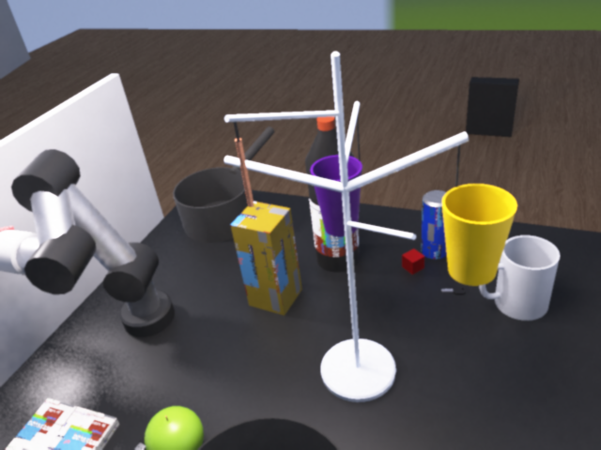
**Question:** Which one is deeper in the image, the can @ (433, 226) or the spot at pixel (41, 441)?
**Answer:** can @ (433, 226)

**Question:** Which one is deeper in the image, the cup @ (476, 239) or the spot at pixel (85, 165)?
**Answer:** spot at pixel (85, 165)

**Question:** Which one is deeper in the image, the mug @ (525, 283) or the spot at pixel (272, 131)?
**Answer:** spot at pixel (272, 131)

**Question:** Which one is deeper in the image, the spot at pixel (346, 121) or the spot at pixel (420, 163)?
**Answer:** spot at pixel (346, 121)

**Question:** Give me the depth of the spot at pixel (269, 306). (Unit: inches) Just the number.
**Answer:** 39.0

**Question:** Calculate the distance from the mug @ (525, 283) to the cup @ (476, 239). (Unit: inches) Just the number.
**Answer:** 11.6

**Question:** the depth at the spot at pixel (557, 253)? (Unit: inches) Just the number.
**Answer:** 34.4

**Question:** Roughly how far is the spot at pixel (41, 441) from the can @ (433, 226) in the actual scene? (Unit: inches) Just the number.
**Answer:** 29.3

